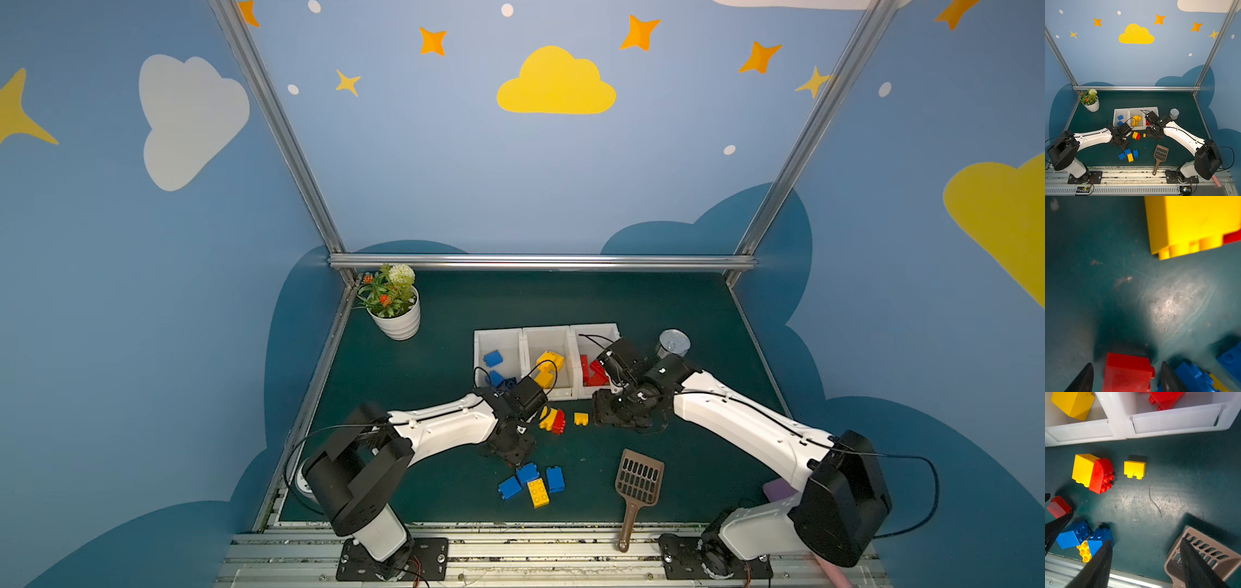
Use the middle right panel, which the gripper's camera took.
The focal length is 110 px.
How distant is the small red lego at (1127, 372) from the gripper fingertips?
0.8 cm away.
